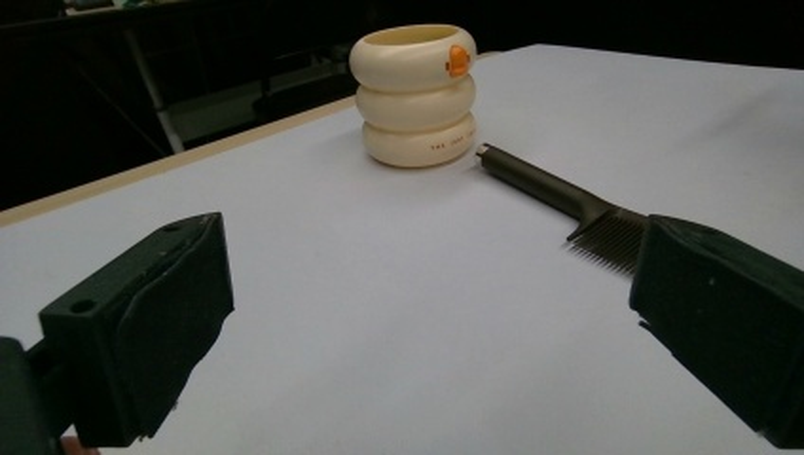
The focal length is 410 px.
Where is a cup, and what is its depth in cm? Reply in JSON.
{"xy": [414, 93], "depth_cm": 31.4}
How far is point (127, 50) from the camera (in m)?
1.493
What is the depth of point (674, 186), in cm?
29.2
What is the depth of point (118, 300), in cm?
6.1
